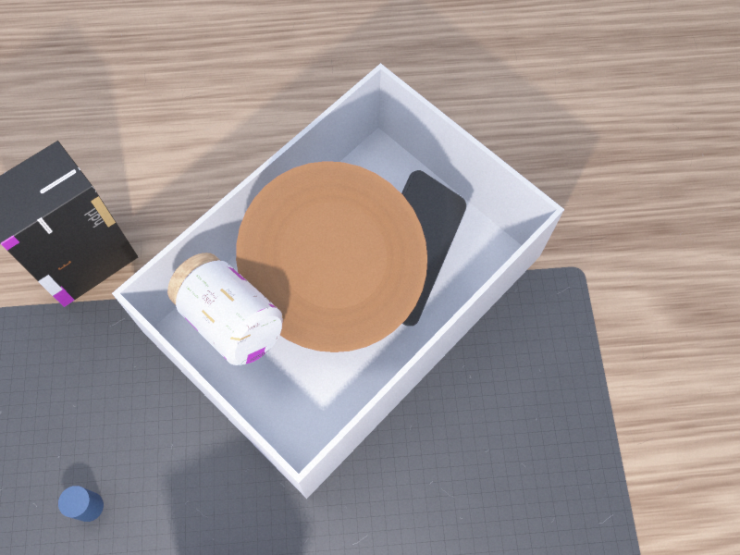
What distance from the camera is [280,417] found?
847 millimetres

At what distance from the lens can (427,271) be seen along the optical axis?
847mm

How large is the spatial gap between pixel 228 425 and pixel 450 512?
25.0 cm

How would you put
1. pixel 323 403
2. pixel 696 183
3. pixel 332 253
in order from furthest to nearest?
pixel 696 183 > pixel 323 403 > pixel 332 253

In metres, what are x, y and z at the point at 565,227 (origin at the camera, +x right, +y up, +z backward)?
(0.232, 0.060, -0.941)

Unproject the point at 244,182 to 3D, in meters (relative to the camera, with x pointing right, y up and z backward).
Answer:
(-0.130, 0.098, -0.821)

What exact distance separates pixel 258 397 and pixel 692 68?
69.2cm

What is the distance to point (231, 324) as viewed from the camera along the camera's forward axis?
722mm

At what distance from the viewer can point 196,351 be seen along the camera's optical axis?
87.3 centimetres

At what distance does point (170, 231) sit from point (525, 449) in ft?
1.550

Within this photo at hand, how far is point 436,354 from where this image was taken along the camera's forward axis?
82.2cm

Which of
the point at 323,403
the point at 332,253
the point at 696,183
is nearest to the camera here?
the point at 332,253

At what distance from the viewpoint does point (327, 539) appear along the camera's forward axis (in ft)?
2.636

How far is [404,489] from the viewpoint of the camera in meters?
0.823

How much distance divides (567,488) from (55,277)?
581 mm

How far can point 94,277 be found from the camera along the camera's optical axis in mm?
888

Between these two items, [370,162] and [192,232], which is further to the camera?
[370,162]

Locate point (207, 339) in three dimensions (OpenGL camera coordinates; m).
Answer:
(-0.153, -0.058, -0.747)

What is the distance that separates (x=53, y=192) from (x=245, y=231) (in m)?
0.184

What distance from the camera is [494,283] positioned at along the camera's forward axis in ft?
2.598

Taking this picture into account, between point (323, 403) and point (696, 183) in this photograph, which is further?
point (696, 183)

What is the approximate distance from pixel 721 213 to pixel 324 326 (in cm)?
50.5
